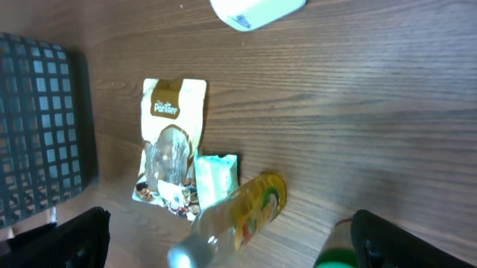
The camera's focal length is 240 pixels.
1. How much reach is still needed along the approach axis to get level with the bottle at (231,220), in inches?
About 3.9 inches
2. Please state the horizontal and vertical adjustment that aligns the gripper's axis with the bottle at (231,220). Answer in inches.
0.2 inches to the left; 3.8 inches down
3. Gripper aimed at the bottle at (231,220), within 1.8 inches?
No
